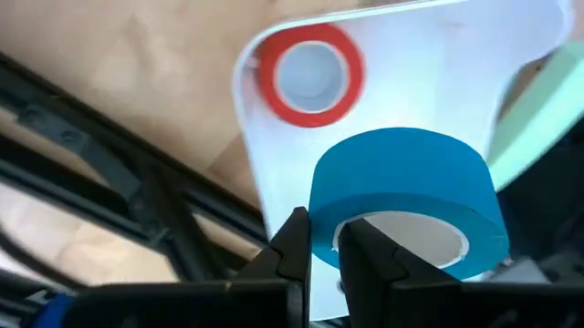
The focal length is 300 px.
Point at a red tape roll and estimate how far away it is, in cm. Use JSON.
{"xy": [325, 33], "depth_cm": 17.7}
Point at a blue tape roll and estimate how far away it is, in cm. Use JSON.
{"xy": [400, 169], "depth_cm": 8.2}
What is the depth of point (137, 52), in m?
0.17
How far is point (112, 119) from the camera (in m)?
0.20
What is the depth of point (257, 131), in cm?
21.4
